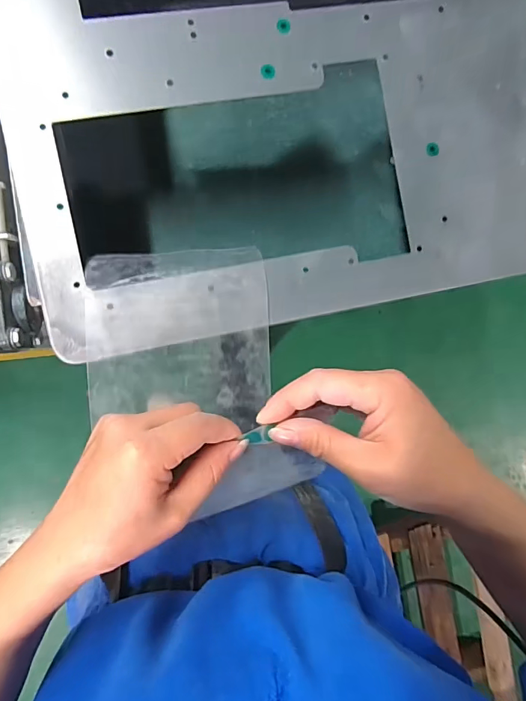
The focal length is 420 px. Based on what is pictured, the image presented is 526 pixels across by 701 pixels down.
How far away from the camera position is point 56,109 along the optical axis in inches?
11.77

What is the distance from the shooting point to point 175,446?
19.7 cm

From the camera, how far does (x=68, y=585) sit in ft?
0.625

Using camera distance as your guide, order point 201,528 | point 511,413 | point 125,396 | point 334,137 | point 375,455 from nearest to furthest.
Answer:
point 375,455 < point 125,396 < point 201,528 < point 334,137 < point 511,413

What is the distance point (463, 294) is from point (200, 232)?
111.0 cm

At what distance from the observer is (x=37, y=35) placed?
0.294 meters

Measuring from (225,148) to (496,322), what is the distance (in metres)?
1.200

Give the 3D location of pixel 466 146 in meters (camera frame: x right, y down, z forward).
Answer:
(0.172, -0.177, 0.383)

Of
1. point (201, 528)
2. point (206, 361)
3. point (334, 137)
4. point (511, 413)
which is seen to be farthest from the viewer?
point (511, 413)

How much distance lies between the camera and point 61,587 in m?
0.189

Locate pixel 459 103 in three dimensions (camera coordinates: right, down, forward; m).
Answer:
(0.166, -0.213, 0.381)

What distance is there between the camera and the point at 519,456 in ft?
4.813

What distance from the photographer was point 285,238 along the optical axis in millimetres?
490

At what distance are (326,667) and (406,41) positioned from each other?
0.447 m

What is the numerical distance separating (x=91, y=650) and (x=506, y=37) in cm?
56.7

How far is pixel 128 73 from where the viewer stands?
12.30 inches

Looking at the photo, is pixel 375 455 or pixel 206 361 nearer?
pixel 375 455

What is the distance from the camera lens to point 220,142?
46.9 centimetres

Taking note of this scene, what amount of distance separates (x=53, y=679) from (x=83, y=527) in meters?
0.123

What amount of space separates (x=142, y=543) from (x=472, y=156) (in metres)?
0.401

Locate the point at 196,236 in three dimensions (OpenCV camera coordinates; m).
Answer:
(-0.077, -0.128, 0.464)

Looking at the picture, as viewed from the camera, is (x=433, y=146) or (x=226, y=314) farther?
(x=433, y=146)

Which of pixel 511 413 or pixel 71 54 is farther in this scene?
pixel 511 413
